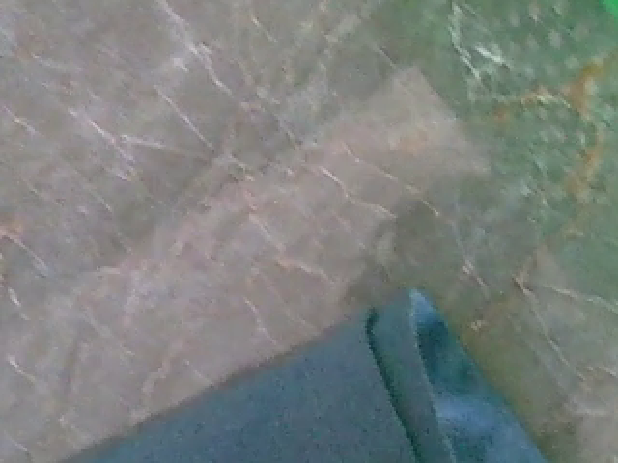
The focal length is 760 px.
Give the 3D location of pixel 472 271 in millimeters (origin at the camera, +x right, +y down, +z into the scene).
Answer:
(33, 8, 150)

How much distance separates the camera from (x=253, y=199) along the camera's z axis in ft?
0.523

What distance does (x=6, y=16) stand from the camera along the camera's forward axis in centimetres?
17.0

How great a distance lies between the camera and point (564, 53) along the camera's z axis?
0.147 meters

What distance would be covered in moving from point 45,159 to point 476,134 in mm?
92

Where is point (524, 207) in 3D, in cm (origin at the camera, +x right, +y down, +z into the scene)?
(4.3, -0.5, 14.8)

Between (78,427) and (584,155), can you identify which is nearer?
(584,155)

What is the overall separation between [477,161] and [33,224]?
0.315 ft

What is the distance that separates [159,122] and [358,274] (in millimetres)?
53

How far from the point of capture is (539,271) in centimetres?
14.8

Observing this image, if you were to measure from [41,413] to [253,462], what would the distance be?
50mm

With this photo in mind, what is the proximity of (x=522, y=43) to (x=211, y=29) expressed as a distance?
0.208 feet

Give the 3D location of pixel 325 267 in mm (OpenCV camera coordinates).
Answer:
(4, 7, 157)

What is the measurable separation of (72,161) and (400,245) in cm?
7.3

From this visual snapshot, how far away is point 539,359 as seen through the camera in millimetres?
148

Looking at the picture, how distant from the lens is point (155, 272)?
0.538 feet

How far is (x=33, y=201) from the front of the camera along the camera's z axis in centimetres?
16.9

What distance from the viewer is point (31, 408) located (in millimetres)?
170

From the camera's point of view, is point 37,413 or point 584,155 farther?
point 37,413

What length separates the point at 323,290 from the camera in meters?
0.157
